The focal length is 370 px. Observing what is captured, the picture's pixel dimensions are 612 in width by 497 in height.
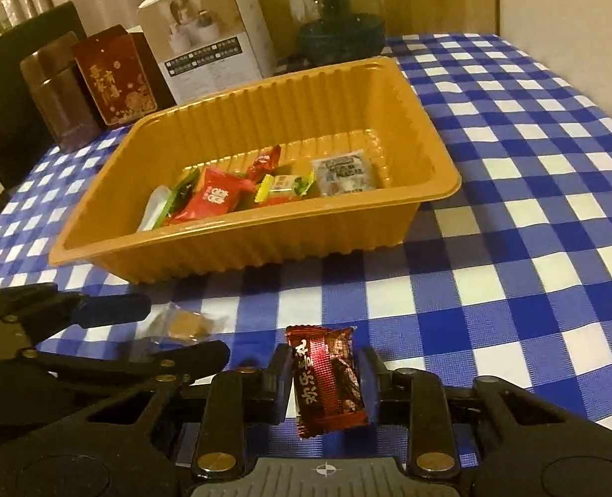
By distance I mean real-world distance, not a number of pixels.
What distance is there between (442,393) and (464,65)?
48.3 centimetres

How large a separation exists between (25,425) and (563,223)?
31.4 cm

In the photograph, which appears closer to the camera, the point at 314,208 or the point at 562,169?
the point at 314,208

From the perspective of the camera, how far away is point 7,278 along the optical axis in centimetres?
33.6

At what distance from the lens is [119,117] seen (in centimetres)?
52.5

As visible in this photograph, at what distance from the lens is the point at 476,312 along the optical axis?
0.630 ft

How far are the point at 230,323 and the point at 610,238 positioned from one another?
0.270m

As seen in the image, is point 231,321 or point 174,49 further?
point 174,49

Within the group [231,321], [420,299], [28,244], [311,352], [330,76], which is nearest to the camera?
[311,352]

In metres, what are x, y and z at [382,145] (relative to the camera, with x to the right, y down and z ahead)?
(0.067, -0.091, 0.314)

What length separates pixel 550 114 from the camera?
314mm

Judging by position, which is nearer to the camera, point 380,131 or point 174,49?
point 380,131

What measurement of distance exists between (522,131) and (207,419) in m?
0.357

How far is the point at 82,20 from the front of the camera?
1137mm

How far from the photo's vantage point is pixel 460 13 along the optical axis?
0.495m

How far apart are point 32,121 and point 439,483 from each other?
3.333 ft

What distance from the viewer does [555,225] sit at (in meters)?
0.218

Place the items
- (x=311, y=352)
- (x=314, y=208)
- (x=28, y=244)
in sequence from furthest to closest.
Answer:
1. (x=28, y=244)
2. (x=314, y=208)
3. (x=311, y=352)

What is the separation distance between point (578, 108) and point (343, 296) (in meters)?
0.349

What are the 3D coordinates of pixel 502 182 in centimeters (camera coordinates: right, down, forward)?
(15.2, -5.3, 26.0)

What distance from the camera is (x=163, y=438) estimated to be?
6.7cm

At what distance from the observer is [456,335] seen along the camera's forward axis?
7.35 inches

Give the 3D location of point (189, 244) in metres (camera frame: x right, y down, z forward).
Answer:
(-0.072, -0.003, 0.222)
